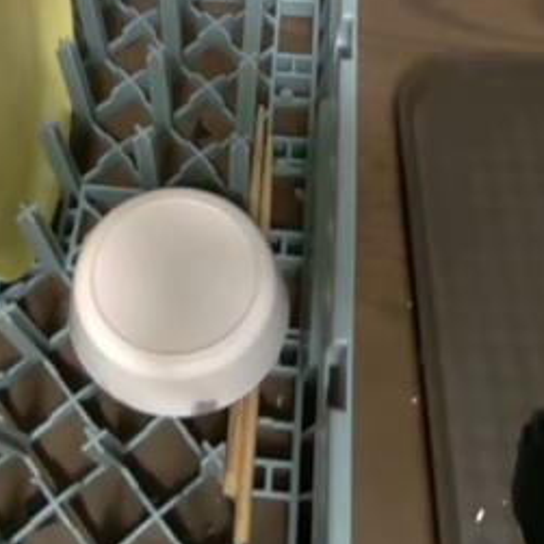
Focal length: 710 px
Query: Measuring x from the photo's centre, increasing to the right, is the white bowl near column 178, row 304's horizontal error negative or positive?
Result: negative
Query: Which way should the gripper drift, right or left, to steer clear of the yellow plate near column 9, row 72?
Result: right
